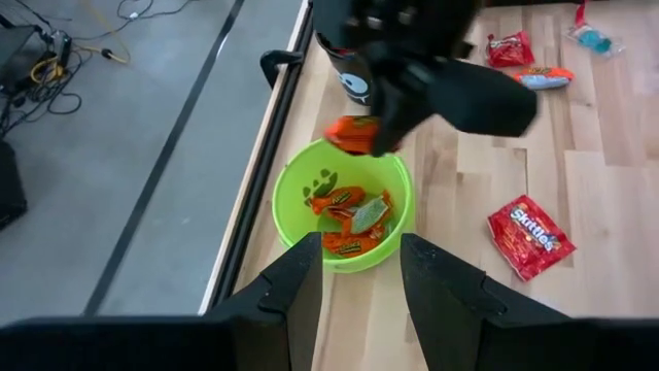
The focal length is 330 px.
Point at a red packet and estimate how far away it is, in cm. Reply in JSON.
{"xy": [531, 242], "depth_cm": 38.5}
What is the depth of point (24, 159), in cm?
199.2
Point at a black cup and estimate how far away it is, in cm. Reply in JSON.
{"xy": [353, 73], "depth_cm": 46.2}
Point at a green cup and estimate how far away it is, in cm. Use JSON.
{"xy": [323, 169], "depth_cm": 41.9}
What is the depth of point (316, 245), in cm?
9.4
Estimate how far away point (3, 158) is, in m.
1.864
